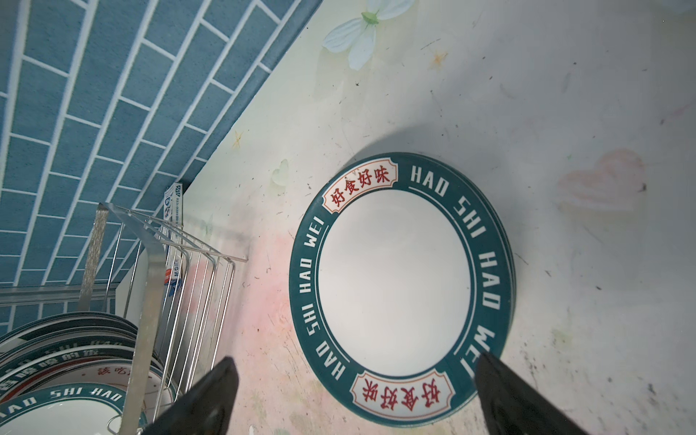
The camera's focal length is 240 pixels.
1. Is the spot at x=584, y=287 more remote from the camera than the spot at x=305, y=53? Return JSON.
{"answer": false}
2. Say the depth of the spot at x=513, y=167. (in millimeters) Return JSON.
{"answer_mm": 167}
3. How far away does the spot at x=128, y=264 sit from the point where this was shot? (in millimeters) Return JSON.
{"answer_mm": 680}
